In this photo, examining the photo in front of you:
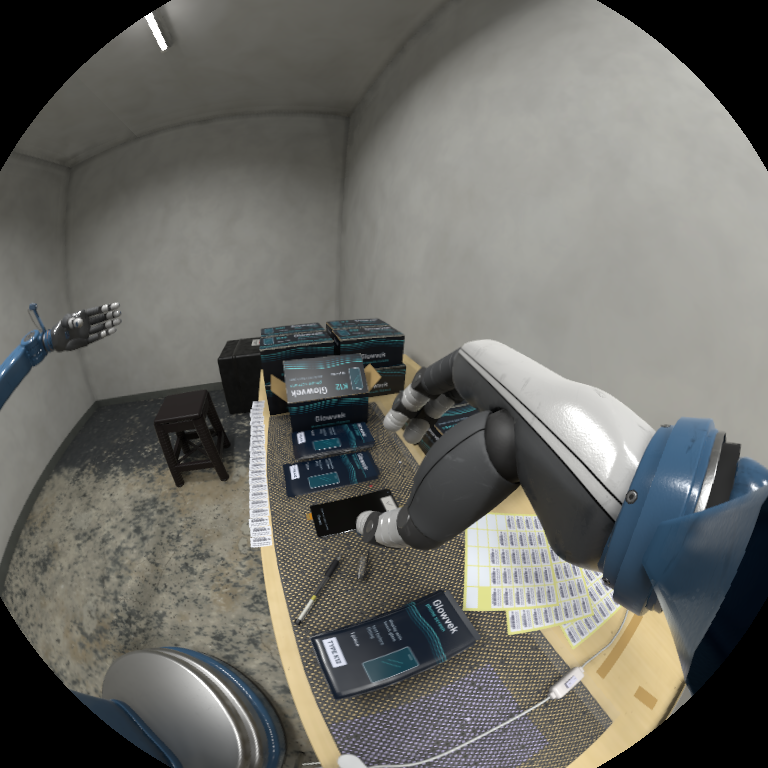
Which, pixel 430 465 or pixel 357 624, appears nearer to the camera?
pixel 430 465

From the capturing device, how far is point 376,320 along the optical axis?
3.023ft

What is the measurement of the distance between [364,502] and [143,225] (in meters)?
2.686

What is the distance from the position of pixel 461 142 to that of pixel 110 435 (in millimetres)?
3008

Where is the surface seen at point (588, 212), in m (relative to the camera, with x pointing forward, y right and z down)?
(0.333, 0.405, -0.340)

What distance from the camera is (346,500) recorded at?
45.7 cm

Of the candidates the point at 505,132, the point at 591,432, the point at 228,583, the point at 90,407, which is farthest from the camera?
the point at 90,407

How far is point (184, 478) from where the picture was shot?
1.245m

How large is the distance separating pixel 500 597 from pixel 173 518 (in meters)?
1.546

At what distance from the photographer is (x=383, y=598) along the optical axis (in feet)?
0.965

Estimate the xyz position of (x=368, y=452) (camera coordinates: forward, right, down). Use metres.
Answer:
(0.577, -0.035, 0.153)

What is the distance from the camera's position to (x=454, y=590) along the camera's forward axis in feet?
0.998

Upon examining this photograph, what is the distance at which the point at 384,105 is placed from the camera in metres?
0.944

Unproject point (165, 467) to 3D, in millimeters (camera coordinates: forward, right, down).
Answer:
(1279, -1457, 557)

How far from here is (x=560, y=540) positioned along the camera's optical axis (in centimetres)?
6.1

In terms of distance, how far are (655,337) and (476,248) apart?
54.2 centimetres

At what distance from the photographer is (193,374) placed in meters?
2.072

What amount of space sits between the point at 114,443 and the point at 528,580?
2.653 m

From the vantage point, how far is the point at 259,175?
1.539m

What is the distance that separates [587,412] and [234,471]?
5.667 ft

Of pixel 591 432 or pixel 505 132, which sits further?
pixel 505 132

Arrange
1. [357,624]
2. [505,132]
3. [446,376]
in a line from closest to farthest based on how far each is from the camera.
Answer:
[446,376]
[357,624]
[505,132]

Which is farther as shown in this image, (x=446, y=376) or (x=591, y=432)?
(x=446, y=376)
